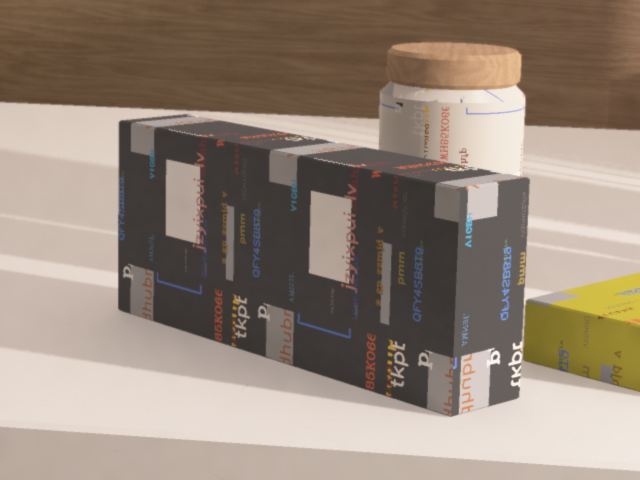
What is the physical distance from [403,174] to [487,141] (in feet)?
0.411

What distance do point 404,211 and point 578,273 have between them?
258 millimetres

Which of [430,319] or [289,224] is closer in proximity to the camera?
[430,319]

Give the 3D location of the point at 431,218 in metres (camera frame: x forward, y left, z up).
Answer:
(0.665, -0.041, 0.008)

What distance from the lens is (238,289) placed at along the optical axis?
2.464 ft

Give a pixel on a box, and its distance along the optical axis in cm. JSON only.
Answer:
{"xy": [327, 257], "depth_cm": 70.9}

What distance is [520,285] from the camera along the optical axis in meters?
0.685

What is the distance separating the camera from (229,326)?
75.8 centimetres

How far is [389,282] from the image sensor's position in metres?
0.685

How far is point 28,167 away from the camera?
117.8 centimetres

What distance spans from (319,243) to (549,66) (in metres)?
2.881

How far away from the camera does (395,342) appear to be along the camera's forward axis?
27.03 inches

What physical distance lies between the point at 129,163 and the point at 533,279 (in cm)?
22.0

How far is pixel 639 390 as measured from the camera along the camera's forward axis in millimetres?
708

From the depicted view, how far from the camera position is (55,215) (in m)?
1.025

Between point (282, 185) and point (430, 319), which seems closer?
point (430, 319)

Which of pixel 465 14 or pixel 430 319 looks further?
pixel 465 14

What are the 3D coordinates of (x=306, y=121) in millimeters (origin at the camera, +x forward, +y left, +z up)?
(1414, 10, 92)
